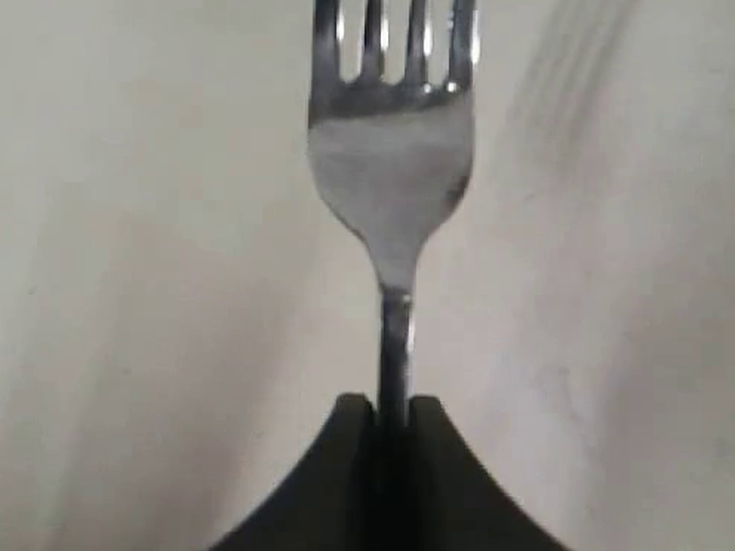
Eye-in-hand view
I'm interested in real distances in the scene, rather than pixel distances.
The distance of the spot at pixel [172, 384] from the spot at pixel [172, 22] is about 12.1 cm.
In the real scene, the spot at pixel [153, 71] and the spot at pixel [217, 37] are separated by 2.7 cm, point to point.
The spot at pixel [217, 37] is at a depth of 23.3 cm.
Between the spot at pixel [428, 467] and the spot at pixel [172, 22], the one closer to the camera is the spot at pixel [428, 467].
